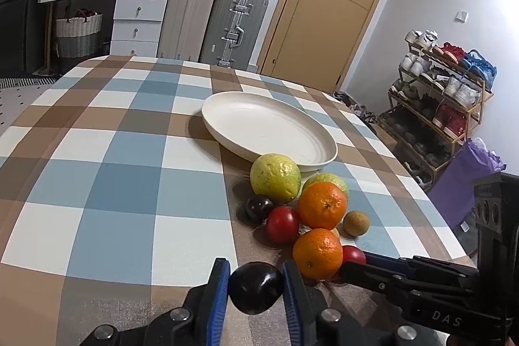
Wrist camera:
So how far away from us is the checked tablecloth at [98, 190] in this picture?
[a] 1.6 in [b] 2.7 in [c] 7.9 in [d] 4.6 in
c

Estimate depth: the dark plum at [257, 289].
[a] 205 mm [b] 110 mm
b

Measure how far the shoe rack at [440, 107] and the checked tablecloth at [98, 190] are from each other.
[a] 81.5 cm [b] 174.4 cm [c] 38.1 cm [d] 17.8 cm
b

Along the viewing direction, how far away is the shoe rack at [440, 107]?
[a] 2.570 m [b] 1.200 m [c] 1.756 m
b

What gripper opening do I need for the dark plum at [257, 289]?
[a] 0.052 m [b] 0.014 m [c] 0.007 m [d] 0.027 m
d

